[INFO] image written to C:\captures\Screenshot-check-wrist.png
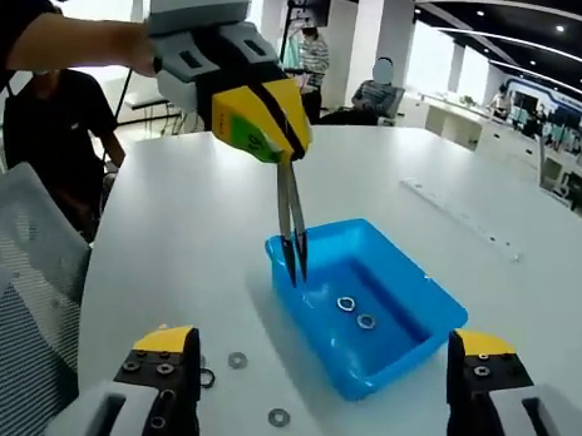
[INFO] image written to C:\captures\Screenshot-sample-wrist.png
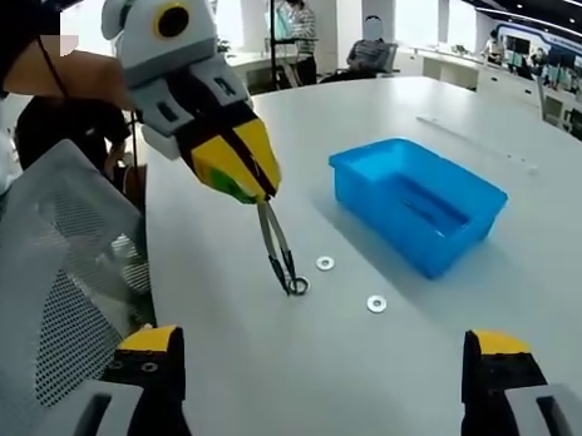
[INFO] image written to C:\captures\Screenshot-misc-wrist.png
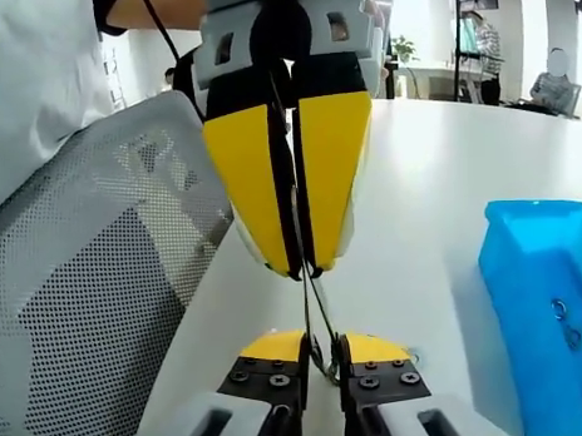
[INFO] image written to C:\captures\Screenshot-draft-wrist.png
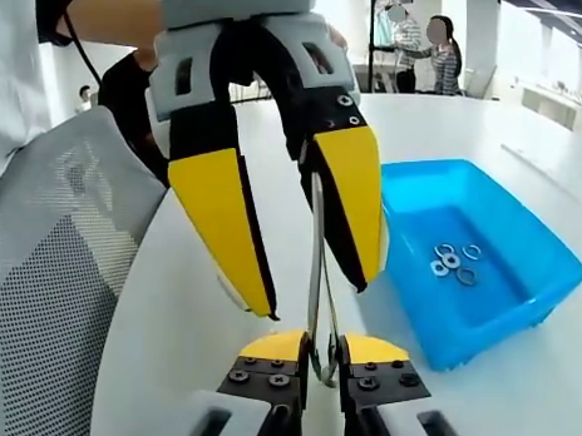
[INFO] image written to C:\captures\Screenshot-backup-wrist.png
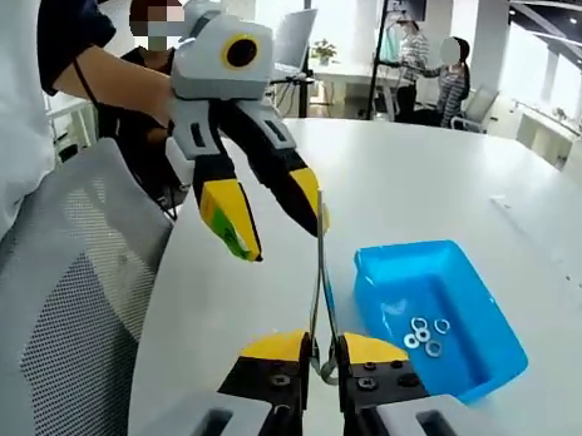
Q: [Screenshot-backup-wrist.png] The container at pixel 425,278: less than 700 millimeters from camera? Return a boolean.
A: true
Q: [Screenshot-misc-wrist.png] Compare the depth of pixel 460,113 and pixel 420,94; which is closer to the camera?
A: pixel 460,113
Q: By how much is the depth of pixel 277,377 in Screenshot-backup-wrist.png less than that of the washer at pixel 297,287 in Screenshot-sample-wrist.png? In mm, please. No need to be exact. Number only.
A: 146
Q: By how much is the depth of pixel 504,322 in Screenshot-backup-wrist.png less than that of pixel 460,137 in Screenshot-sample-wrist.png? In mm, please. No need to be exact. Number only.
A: 276
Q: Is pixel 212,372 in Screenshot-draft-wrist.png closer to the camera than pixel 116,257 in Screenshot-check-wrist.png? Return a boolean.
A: true
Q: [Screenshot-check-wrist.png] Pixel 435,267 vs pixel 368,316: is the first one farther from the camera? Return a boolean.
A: true
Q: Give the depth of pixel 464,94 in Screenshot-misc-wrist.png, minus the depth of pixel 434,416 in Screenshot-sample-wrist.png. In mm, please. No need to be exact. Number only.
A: 1638
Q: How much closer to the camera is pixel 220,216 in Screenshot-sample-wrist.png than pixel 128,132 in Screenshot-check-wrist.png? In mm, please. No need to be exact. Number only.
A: 3068
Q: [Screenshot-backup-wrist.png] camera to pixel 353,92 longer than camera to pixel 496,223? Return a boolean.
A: true
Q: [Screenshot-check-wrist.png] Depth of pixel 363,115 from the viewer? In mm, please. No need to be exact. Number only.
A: 2191
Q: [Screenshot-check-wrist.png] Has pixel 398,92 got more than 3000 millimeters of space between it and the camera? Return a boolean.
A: false
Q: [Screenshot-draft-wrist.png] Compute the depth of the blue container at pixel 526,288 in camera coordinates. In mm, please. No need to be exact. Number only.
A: 138
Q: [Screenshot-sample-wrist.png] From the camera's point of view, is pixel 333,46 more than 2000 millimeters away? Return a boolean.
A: true
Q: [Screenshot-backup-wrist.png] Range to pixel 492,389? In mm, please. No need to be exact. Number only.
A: 122
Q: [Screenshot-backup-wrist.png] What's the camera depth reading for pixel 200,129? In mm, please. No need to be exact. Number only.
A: 165
